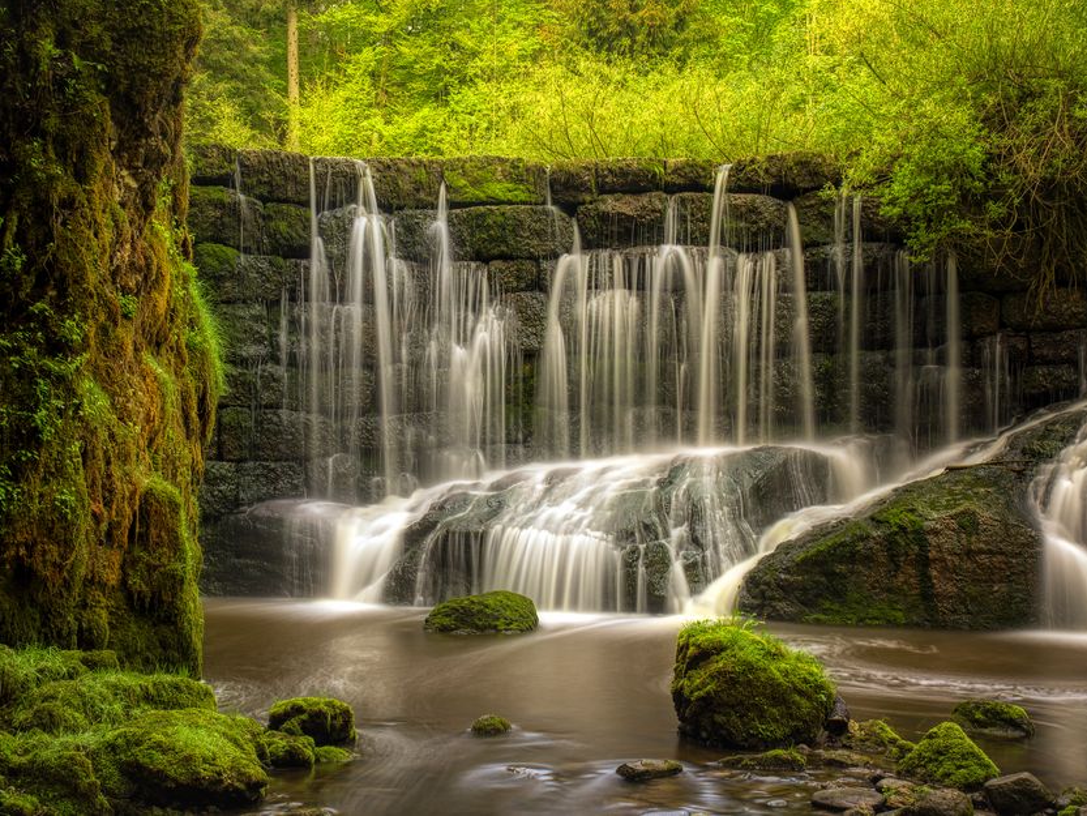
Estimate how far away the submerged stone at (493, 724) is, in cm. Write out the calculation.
Opposite edges: (470, 726), (512, 726)
True size ≈ 30.1 cm
Size in the image = 512 − 470 = 42 px
Focal length ≈ 1180 px
Depth = focal length × true size ÷ size in the image = 1180 × 30.1 ÷ 42 = 845.7 cm
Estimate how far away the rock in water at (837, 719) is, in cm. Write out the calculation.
Opposite edges: (839, 695), (832, 737)
True size ≈ 29.4 cm
Size in the image = √((839 − 832)² + (737 − 695)²) = 43 px
Depth = focal length × true size ÷ size in the image = 1180 × 29.4 ÷ 43 = 806.8 cm
